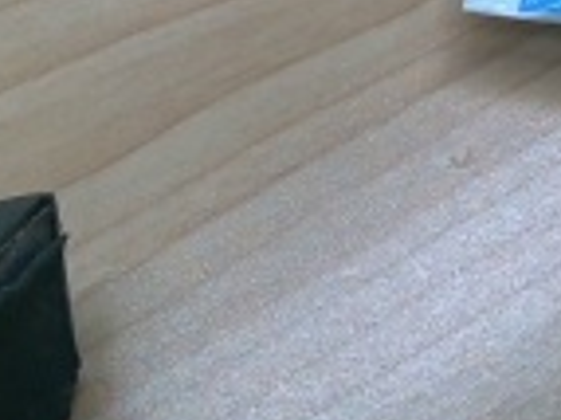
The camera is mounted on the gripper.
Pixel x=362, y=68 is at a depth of 123 mm.
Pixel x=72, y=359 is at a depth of 102 mm.
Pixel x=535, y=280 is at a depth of 107 mm.
